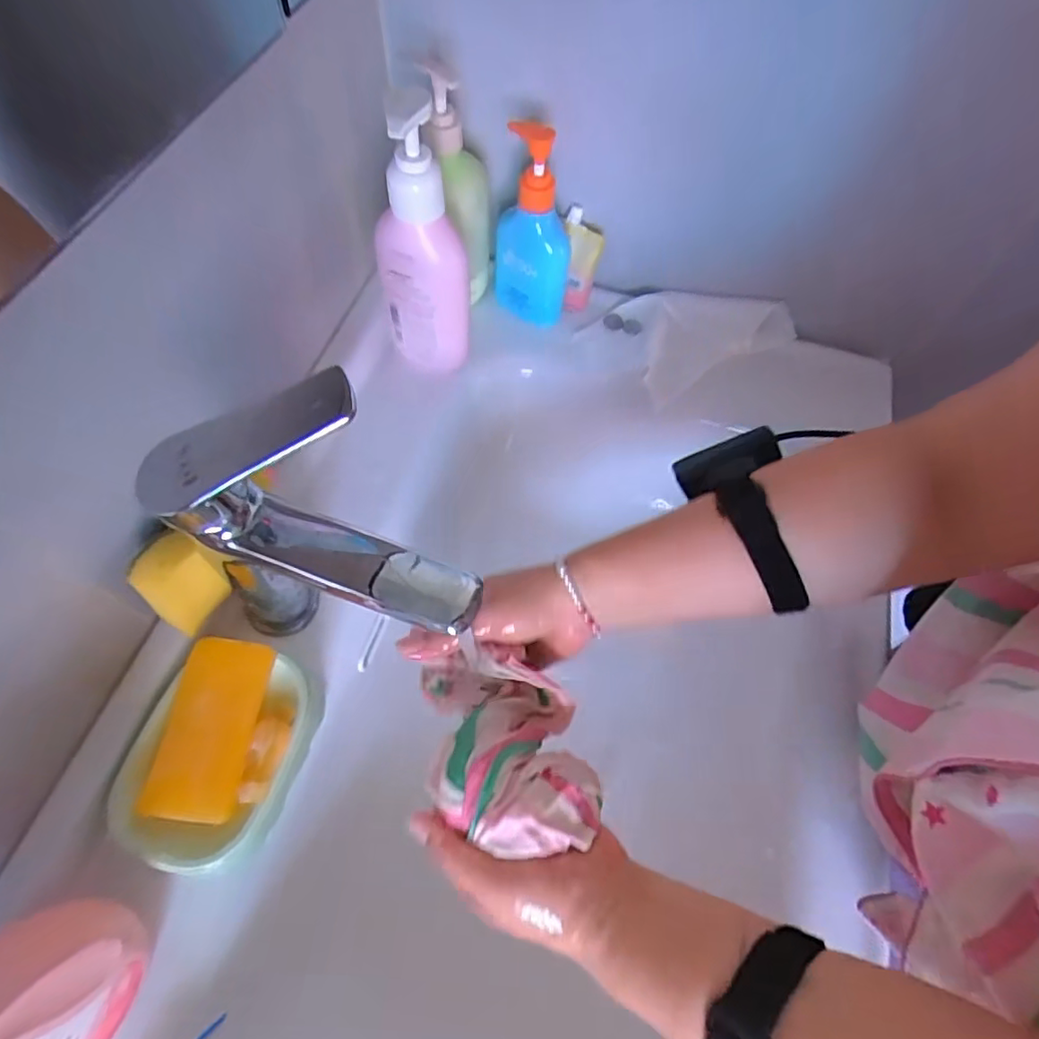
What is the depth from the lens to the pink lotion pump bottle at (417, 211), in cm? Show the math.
Edge pixels: (389, 89), (452, 370)
Physical size parallel to the image plane ≈ 22.3 cm
Size in pixels = √((452 − 389)² + (370 − 89)²) = 288 px
Focal length ≈ 610 px
Distance = focal length × physical size / size in pixels = 610 × 22.3 / 288 = 47.2 cm
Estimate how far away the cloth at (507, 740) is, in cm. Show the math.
Edge pixels: (513, 659), (513, 861)
Physical size parallel to the image plane ≈ 12.7 cm
Size in pixels = 861 − 659 = 202 px
Distance = focal length × physical size / size in pixels = 610 × 12.7 / 202 = 38.4 cm
